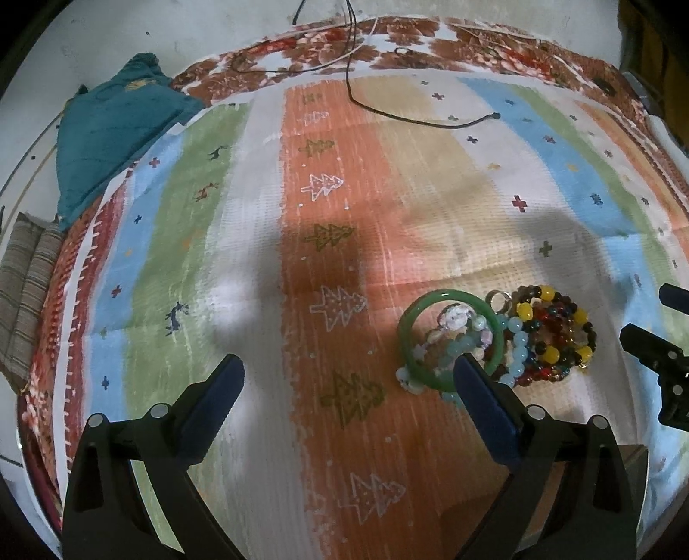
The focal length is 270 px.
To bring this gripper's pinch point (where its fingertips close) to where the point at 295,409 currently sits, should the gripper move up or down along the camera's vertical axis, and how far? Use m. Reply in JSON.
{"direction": "down", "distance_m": 0.048}

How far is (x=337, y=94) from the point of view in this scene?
332 millimetres

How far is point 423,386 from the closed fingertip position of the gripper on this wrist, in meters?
0.067

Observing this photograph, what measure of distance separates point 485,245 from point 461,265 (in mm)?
31

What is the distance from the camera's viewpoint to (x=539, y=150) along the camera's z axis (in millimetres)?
251

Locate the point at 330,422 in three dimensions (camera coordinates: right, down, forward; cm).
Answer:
(-1.2, 8.9, 15.4)

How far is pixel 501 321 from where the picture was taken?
6.64 inches

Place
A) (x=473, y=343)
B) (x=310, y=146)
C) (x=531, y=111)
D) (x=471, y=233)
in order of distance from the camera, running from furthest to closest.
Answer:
(x=531, y=111), (x=310, y=146), (x=471, y=233), (x=473, y=343)

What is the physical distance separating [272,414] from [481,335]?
0.501 feet

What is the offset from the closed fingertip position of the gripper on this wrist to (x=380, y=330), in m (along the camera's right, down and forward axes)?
(0.022, -0.003, 0.052)

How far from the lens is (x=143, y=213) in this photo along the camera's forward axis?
27.9 centimetres

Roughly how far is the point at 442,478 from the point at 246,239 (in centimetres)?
24.5

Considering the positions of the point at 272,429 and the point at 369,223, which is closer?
the point at 272,429

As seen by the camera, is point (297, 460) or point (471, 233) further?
point (471, 233)

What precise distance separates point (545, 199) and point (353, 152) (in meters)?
0.218

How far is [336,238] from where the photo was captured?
0.216 m

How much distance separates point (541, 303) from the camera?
0.172 m

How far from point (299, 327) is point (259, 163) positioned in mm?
206

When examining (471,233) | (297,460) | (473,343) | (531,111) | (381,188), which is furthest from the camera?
(531,111)

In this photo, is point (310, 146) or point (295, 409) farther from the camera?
point (310, 146)

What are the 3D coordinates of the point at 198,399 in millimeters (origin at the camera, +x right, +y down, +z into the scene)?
(-51, 39, 72)

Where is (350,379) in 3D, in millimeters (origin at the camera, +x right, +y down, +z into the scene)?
(1, 63, 168)

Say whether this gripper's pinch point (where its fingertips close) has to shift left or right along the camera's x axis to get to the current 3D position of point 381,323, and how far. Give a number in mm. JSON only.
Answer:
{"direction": "right", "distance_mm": 23}

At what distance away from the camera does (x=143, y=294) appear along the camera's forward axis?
0.216 metres

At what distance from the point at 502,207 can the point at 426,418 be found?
7.73 inches

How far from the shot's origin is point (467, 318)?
17.7 centimetres

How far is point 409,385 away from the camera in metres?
0.161
